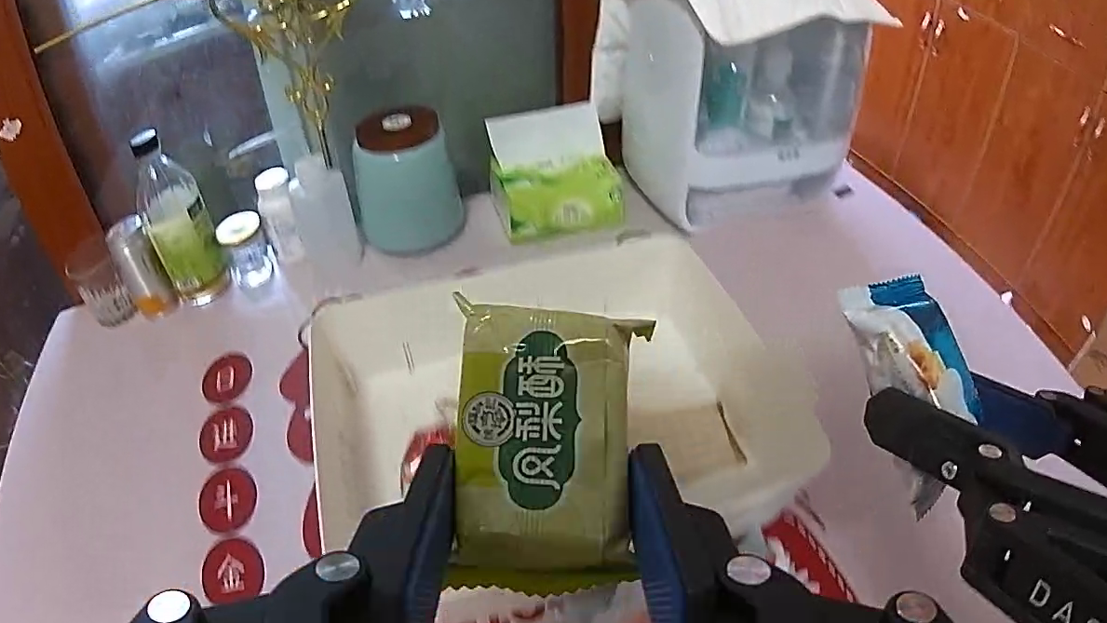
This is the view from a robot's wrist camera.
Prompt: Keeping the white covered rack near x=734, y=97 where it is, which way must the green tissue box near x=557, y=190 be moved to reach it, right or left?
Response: Right.

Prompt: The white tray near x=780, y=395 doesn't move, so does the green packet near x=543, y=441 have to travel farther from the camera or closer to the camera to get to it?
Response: Farther.

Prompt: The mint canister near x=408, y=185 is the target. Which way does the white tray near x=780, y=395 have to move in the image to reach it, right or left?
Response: Left.

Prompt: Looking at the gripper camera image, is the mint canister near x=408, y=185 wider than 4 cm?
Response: Yes.

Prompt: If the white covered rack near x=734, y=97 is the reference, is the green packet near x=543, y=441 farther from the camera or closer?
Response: Closer.

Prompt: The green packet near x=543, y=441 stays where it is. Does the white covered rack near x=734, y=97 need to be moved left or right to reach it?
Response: Left.

